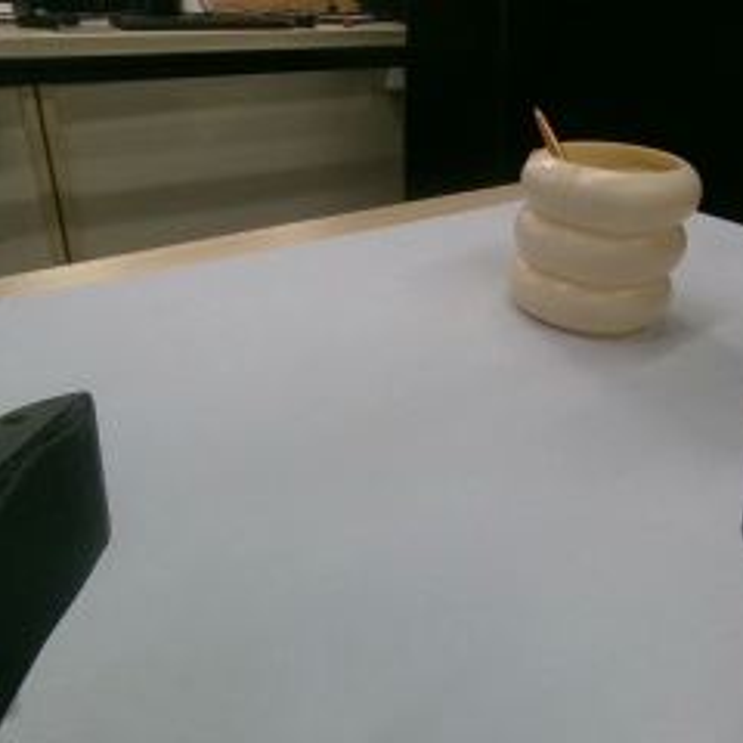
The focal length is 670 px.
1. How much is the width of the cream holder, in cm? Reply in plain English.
9.8 cm
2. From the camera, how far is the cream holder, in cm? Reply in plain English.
Its depth is about 36.5 cm.
